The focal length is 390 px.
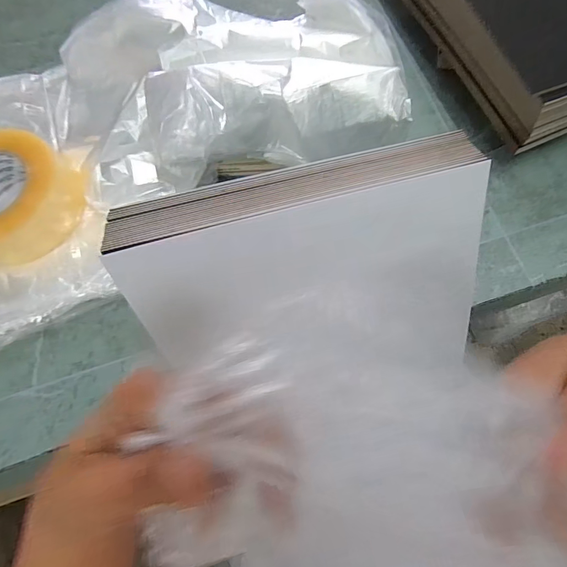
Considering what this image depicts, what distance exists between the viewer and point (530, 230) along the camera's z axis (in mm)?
388

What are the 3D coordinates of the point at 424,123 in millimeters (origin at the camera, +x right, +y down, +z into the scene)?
(183, -205, 459)

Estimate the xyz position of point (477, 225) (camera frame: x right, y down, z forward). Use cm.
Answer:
(14.6, -4.4, 26.6)

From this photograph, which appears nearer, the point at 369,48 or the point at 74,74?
the point at 369,48

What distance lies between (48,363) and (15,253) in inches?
4.61

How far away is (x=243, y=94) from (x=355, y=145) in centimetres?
11.9

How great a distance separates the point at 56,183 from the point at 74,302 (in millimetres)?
125

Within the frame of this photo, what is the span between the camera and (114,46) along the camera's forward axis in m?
0.440

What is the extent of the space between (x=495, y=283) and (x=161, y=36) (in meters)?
0.428

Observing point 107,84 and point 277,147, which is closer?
point 277,147

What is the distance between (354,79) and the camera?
0.351m

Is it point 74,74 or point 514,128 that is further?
point 74,74

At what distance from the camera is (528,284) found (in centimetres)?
37.2

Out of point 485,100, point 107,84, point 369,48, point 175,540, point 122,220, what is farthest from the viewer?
point 107,84

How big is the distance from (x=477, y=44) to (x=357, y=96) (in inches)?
6.49

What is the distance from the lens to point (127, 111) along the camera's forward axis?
41.3cm

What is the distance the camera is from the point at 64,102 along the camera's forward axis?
506 mm

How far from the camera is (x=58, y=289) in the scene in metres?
0.437

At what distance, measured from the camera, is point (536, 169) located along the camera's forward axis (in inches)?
15.95

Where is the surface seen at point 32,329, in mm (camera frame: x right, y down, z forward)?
(-236, 41, 428)

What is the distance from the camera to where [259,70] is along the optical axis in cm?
36.3

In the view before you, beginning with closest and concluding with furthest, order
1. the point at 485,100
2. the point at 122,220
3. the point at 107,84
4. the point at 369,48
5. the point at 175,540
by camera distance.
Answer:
the point at 175,540 < the point at 122,220 < the point at 369,48 < the point at 485,100 < the point at 107,84

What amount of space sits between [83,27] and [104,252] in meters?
0.341
